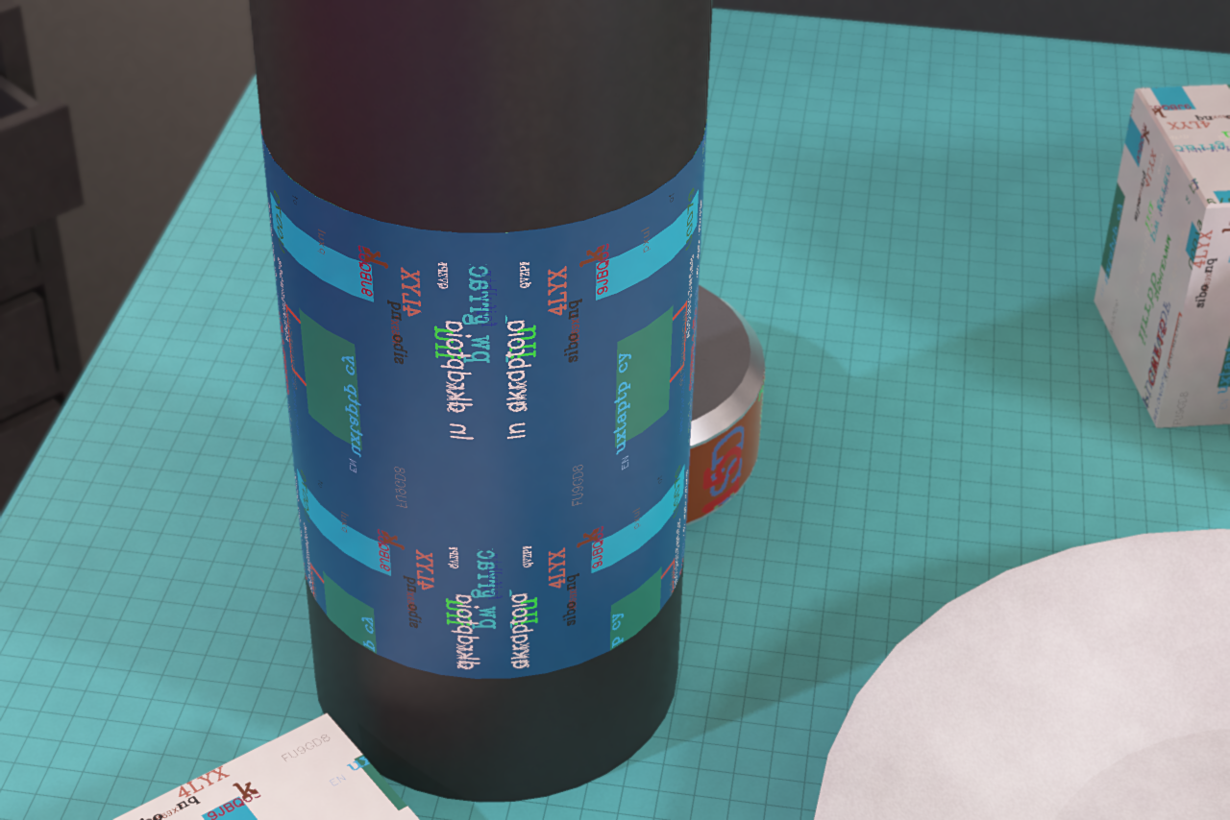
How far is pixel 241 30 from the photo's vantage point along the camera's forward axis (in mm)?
2289

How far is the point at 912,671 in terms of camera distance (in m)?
0.488

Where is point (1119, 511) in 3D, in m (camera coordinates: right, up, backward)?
(0.134, -0.027, -0.568)

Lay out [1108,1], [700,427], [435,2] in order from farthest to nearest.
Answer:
[1108,1]
[700,427]
[435,2]

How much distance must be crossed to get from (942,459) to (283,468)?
179 mm

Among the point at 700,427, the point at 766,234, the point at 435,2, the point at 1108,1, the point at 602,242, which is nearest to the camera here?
the point at 435,2

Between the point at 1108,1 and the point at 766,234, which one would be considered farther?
the point at 1108,1

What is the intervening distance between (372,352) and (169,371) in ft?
0.697

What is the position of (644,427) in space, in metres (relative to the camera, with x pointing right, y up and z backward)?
(0.006, -0.004, -0.435)

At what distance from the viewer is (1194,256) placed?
55.9cm

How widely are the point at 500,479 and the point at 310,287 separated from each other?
5.3 cm

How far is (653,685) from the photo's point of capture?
1.608 feet

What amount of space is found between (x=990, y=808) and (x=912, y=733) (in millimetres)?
24

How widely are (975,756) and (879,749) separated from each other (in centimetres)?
2.6

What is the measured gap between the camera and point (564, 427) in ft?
1.379

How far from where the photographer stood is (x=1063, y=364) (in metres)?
0.618

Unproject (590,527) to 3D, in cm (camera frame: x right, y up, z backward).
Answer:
(-0.5, -2.4, -44.0)

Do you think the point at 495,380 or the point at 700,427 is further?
the point at 700,427

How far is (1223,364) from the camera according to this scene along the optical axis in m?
0.583

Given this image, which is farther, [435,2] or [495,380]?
[495,380]

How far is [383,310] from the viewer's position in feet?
1.322

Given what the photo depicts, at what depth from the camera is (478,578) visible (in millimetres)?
441

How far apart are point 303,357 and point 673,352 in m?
0.075
